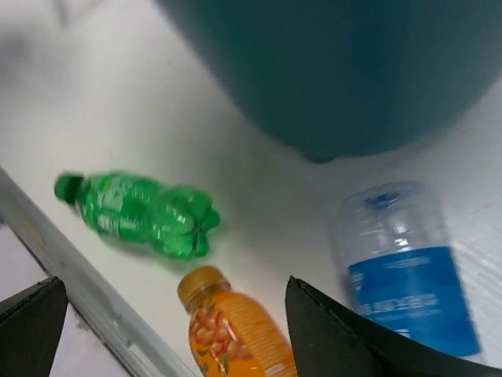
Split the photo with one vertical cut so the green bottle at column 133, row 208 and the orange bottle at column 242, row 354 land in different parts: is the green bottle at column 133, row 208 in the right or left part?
left
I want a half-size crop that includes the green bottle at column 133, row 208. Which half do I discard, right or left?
right
